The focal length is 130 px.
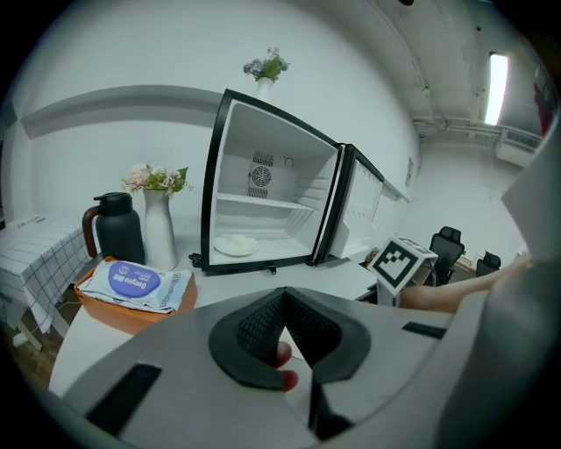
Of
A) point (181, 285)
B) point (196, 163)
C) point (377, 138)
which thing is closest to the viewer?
point (181, 285)

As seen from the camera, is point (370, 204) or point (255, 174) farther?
point (370, 204)

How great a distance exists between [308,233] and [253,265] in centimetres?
25.9

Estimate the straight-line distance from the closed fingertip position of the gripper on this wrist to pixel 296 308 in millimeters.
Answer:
25

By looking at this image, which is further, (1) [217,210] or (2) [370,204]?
(2) [370,204]

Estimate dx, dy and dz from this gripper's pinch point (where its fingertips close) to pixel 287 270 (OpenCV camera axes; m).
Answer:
(0.010, 0.124, 0.367)

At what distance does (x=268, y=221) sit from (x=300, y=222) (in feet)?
0.493

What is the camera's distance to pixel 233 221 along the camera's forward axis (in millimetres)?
541

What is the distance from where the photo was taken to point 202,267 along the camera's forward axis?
32.1cm

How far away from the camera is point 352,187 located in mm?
442

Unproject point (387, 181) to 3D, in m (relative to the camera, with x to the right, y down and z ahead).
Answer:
(1.451, -0.579, 1.493)

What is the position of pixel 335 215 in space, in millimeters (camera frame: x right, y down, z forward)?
(193, -29, 462)

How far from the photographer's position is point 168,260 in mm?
313

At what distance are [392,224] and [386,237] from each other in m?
0.290

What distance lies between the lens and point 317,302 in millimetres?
79

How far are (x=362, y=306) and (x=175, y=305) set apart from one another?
0.255 m

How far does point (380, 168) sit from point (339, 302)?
1.857 meters

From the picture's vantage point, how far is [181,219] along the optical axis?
70.5 centimetres

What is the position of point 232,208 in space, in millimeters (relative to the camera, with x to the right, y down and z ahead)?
(-203, -61, 522)

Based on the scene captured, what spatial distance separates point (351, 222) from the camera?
558 mm

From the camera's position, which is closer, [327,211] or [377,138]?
[327,211]

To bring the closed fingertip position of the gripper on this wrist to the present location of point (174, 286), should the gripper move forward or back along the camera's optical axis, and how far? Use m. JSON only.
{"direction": "forward", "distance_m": 0.087}

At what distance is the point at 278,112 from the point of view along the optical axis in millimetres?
288

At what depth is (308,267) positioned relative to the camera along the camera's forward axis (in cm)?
52.5

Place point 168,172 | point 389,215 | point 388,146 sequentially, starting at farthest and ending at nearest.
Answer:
point 389,215 > point 388,146 > point 168,172

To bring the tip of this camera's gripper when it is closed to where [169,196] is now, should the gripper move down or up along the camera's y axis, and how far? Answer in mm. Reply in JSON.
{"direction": "up", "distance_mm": 121}

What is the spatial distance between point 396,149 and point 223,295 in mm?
2507
